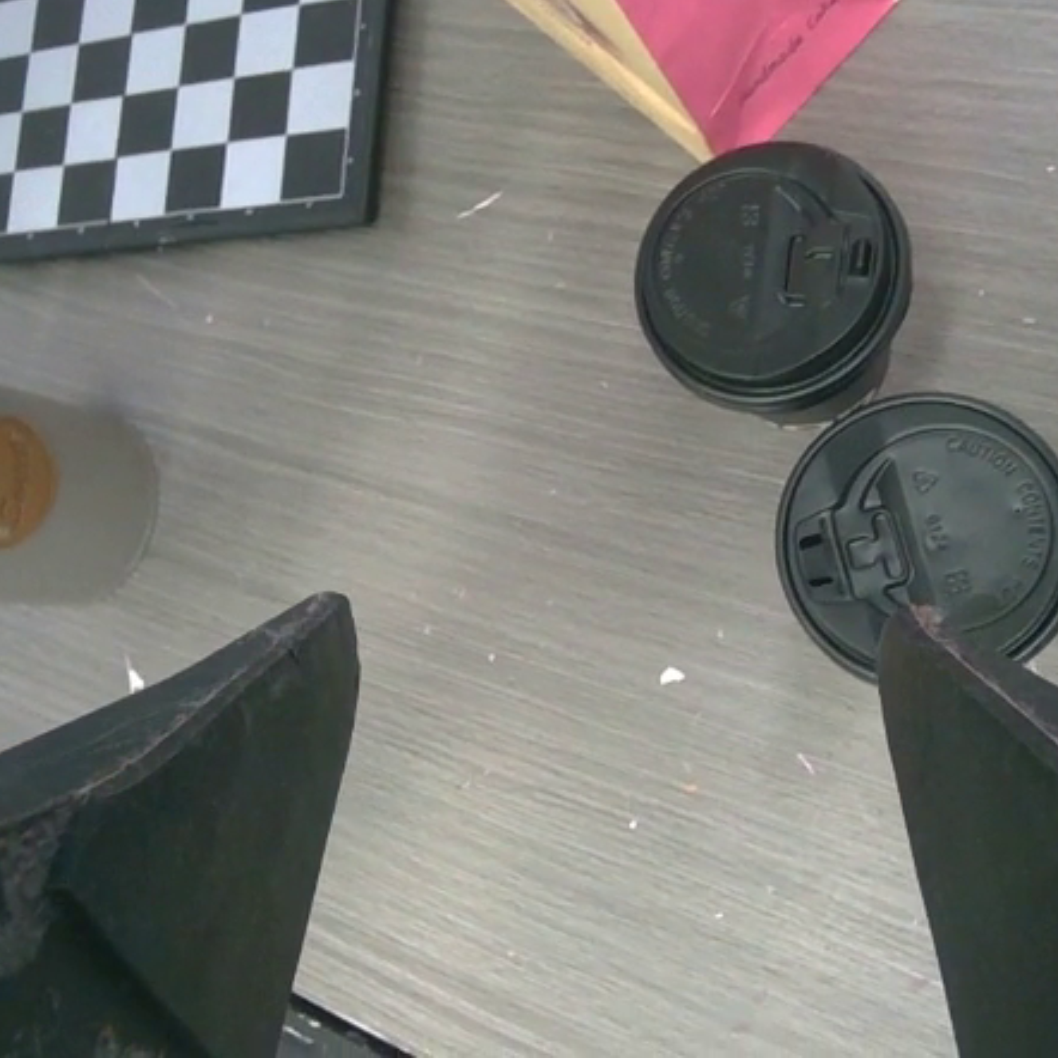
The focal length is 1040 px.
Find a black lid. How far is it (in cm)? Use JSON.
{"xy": [771, 269], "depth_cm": 32.8}
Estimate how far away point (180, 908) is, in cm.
9.2
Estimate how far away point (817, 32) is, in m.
0.420
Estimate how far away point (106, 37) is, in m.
0.563
